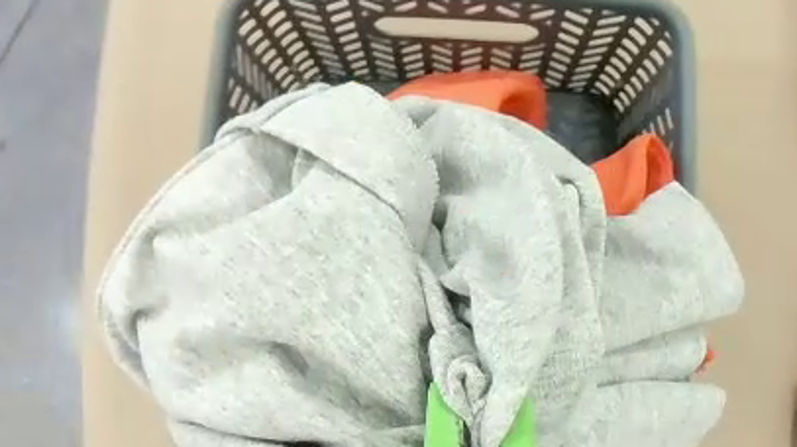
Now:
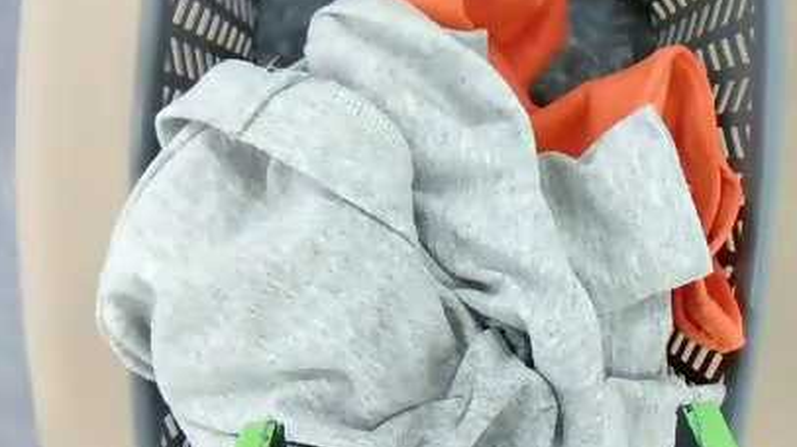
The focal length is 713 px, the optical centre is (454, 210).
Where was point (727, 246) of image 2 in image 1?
hidden
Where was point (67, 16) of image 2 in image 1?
[137, 113]
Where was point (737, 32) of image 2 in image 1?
[666, 106]
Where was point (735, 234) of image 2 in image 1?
hidden
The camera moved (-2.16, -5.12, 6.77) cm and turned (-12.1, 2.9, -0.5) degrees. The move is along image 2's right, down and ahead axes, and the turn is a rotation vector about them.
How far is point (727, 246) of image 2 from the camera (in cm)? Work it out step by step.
In image 1: hidden, so can't triangulate
Estimated depth ≈ 25.0 cm
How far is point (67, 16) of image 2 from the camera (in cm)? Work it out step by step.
In image 1: (137, 113)
Lens distortion: too large to triangulate
Estimated depth ≈ 34.1 cm
